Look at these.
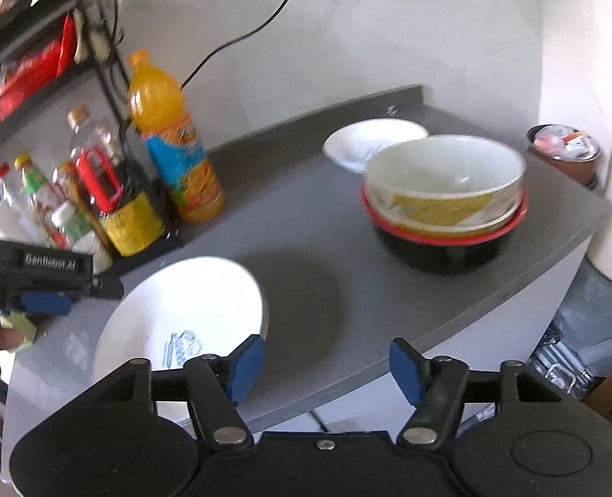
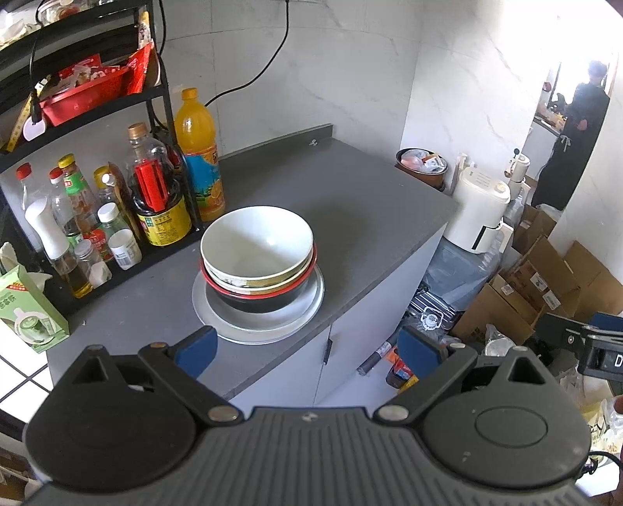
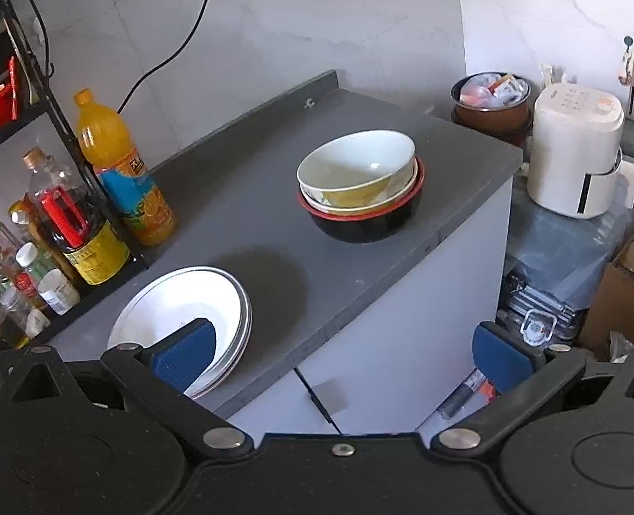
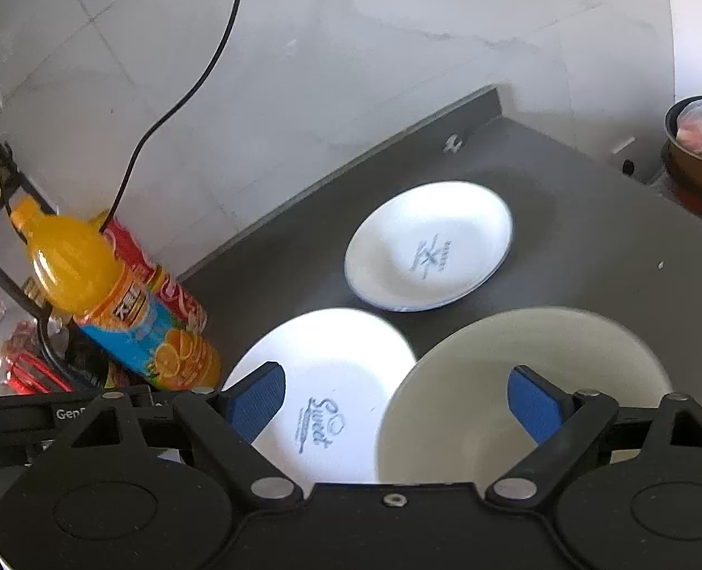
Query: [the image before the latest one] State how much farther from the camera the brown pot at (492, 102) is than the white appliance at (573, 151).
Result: 11.0 inches.
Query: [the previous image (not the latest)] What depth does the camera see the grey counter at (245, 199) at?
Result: 26.9 inches.
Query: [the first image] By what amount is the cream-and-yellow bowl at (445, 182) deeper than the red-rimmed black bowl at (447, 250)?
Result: 3.2 inches.
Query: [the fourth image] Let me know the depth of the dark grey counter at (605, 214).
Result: 14.2 inches.
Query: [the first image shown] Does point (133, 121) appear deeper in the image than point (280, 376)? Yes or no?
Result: Yes.
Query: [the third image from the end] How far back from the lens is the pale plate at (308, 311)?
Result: 16.6 inches.
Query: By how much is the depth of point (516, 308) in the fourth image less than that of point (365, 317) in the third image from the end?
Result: 12.6 inches.
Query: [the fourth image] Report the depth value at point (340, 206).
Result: 21.5 inches.
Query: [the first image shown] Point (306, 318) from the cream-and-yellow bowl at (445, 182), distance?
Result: 8.3 inches.
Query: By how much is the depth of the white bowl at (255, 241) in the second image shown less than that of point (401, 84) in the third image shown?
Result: 23.5 inches.
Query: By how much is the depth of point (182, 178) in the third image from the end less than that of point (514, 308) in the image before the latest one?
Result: 20.7 inches.
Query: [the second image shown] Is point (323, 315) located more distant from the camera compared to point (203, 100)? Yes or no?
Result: No.
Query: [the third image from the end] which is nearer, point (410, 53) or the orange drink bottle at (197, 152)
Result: The orange drink bottle at (197, 152).
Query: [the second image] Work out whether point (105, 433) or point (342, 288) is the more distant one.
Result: Point (342, 288).
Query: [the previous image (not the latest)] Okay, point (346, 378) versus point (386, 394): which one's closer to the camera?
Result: Point (346, 378).
